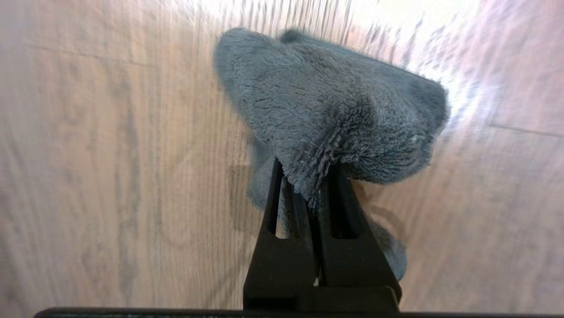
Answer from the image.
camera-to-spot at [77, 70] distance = 24.7 centimeters
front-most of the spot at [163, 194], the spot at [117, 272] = the spot at [163, 194]
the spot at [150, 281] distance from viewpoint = 31.3 centimeters
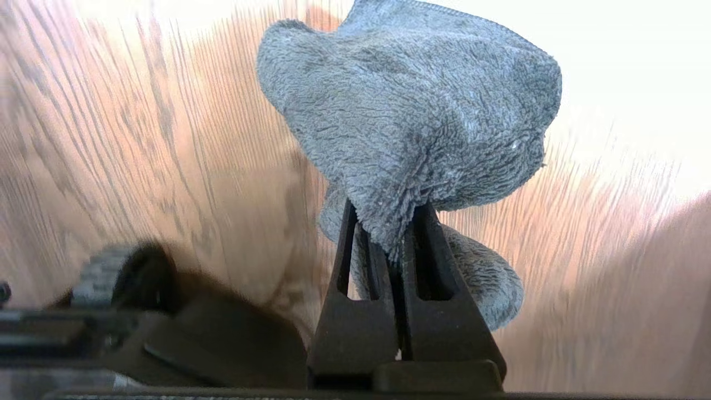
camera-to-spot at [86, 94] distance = 45.2 centimeters
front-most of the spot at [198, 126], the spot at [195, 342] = the spot at [195, 342]
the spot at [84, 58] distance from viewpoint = 43.4 centimeters
